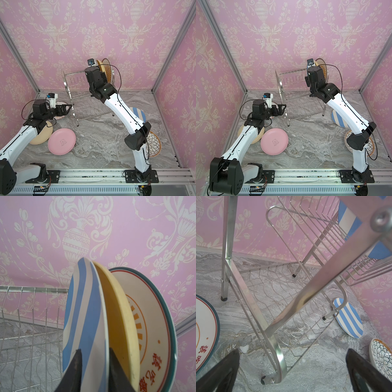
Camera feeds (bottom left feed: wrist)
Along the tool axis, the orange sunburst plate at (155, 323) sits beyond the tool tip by 3.8 centimeters.
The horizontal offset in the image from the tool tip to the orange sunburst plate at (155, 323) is 7.2 centimeters to the right.
